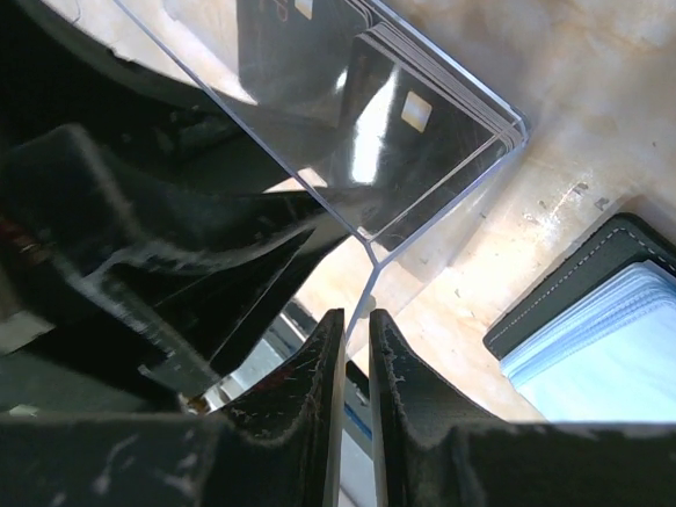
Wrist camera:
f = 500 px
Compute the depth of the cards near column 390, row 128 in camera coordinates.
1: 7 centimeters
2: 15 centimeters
2
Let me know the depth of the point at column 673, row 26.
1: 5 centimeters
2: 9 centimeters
2
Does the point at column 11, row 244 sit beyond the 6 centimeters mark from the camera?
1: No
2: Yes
2
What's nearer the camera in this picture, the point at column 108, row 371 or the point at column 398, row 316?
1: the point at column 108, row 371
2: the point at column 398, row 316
1
